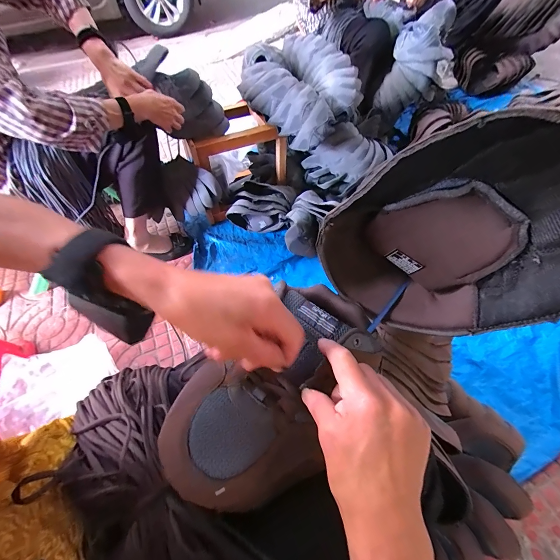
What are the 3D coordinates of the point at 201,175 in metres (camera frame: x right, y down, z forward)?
(-0.241, -0.320, 0.893)

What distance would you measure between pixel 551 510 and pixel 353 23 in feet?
5.136

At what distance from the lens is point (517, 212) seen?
0.562 ft

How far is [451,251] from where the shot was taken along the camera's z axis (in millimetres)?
222

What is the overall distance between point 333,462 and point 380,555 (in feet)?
0.166

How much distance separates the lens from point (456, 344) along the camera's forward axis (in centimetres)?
77.7

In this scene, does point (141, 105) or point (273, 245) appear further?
point (273, 245)

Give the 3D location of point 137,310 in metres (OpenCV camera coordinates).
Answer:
(-0.117, 0.025, 0.238)

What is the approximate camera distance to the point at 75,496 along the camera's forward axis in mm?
270

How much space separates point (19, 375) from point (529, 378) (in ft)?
4.292

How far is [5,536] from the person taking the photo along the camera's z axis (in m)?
0.203

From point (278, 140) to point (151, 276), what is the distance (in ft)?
2.947

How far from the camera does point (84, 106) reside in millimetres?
578

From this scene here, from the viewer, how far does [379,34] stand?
1.056 meters

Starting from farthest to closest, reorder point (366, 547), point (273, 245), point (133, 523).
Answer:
point (273, 245), point (133, 523), point (366, 547)

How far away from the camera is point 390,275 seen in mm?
299

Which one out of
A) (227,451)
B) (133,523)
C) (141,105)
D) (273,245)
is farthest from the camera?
(273,245)

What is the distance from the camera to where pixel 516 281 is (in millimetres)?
197

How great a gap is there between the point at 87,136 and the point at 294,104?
521mm

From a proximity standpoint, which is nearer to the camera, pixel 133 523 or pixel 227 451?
pixel 227 451

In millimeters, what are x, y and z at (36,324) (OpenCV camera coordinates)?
(-733, 134, 876)

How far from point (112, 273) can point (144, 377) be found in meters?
0.253

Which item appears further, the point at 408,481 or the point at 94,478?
the point at 94,478
